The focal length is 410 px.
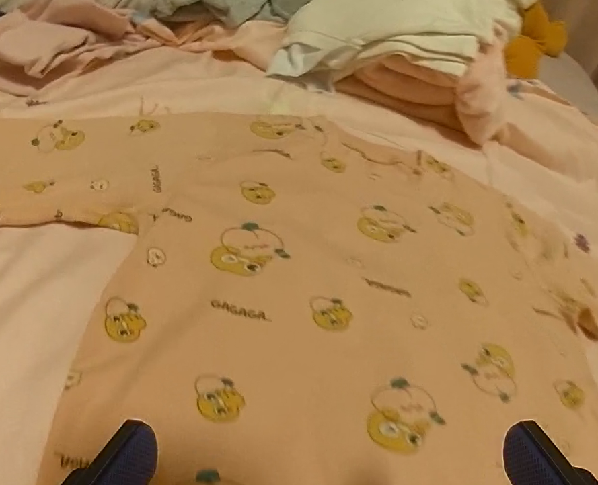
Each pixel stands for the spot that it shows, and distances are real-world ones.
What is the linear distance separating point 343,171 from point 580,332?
9.99 inches

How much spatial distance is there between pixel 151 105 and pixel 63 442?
12.18 inches

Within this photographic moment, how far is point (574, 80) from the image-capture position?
90.8 cm

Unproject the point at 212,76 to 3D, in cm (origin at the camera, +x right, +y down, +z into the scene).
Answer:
(-9.6, -18.4, 42.5)

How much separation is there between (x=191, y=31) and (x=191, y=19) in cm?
1.8

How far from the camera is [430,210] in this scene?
35.2 cm

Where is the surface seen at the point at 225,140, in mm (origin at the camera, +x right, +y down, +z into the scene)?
(-64, -89, 347)

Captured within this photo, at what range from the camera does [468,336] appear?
255 millimetres

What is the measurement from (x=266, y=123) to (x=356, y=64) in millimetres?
148

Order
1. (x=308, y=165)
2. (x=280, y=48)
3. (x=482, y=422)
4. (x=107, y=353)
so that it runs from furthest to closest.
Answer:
1. (x=280, y=48)
2. (x=308, y=165)
3. (x=482, y=422)
4. (x=107, y=353)

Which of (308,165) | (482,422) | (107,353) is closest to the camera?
(107,353)

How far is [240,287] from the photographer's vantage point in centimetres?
23.8

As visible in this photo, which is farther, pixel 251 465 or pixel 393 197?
pixel 393 197

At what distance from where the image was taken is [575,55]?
112.1cm

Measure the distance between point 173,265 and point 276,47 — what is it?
0.341 m

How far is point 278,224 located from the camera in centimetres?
28.6

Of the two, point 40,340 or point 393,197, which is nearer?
point 40,340

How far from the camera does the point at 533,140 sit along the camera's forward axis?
508 millimetres

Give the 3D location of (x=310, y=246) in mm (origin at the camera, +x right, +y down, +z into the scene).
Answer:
(8, 3, 278)

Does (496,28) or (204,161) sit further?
(496,28)

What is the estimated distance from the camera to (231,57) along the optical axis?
0.472m

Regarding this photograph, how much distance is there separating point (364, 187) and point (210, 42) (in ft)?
0.955

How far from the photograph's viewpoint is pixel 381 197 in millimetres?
345
